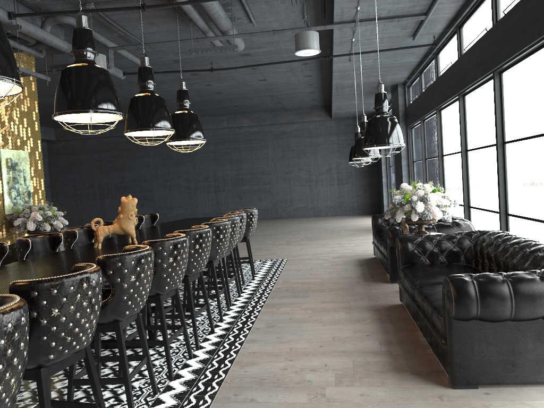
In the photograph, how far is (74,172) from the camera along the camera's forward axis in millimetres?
20055

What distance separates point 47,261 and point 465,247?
4.17 meters

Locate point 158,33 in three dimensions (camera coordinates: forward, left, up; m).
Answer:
(8.64, 2.09, 3.03)

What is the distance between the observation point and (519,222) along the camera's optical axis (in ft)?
17.7

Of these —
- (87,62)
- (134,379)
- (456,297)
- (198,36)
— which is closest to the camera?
(456,297)

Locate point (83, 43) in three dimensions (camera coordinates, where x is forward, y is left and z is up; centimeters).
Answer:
(421, 168, 139)

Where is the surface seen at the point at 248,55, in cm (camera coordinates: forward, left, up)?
(1047, 53, 319)

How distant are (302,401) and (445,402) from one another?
0.93 meters

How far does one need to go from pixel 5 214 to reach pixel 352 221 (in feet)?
36.1

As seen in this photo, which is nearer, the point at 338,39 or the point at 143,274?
the point at 143,274

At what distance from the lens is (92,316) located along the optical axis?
7.90 feet

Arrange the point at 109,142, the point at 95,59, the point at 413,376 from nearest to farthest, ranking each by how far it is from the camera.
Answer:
1. the point at 413,376
2. the point at 95,59
3. the point at 109,142

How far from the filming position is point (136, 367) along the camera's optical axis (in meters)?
3.14

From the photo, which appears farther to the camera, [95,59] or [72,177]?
[72,177]

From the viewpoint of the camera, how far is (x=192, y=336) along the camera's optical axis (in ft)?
15.4

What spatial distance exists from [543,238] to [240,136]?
49.7 ft

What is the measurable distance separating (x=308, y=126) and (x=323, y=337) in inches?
589

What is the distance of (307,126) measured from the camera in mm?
18758

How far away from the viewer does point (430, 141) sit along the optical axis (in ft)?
32.4

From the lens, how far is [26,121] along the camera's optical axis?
27.7 ft

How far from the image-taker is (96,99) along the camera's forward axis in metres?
4.09

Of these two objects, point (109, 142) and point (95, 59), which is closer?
point (95, 59)

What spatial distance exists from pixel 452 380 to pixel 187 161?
56.2 ft
